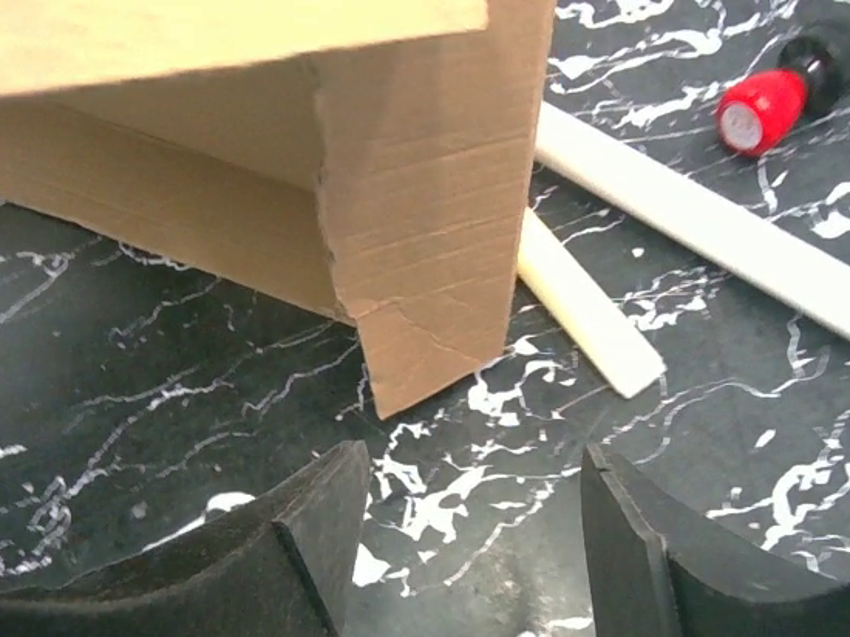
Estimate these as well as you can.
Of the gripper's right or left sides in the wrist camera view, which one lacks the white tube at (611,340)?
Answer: left
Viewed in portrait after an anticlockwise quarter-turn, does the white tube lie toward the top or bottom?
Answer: top
